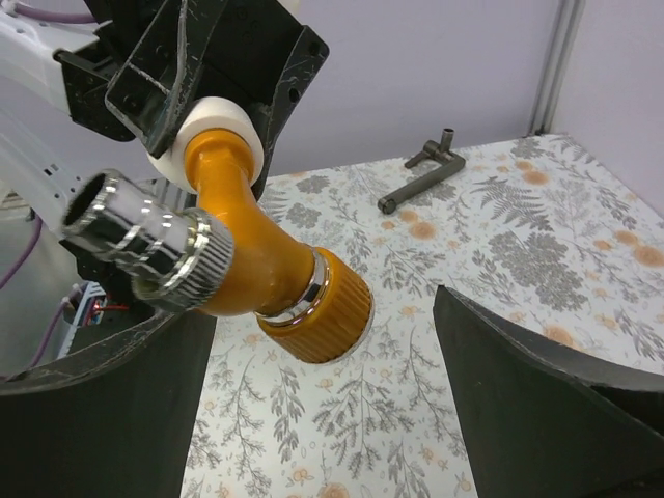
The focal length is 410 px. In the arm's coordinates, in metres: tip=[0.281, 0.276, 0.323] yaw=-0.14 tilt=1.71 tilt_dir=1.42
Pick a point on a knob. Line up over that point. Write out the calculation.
Knob: at (317, 307)
Going straight down, the gripper lands at: (324, 298)
Gap right in the image ≈ -0.001 m
Gap up in the image ≈ -0.016 m
Image right, in the arm's axes = (cos(yaw), sin(yaw)) = (cos(-0.14), sin(-0.14)) = (0.990, -0.140)
Image up, in the arm's axes = (-sin(yaw), cos(yaw)) = (0.140, 0.990)
Move = gap right * image right + gap up * image up = -0.001 * (0.990, -0.140) + (-0.016) * (0.140, 0.990) = (-0.003, -0.016) m
Target = tip + move = (0.281, 0.276) + (-0.003, -0.016) = (0.278, 0.260) m
Distance to move = sqrt((-0.003)^2 + (-0.016)^2) = 0.016 m
Lined up before the move (within 0.02 m)? 0.016 < 0.02, so yes
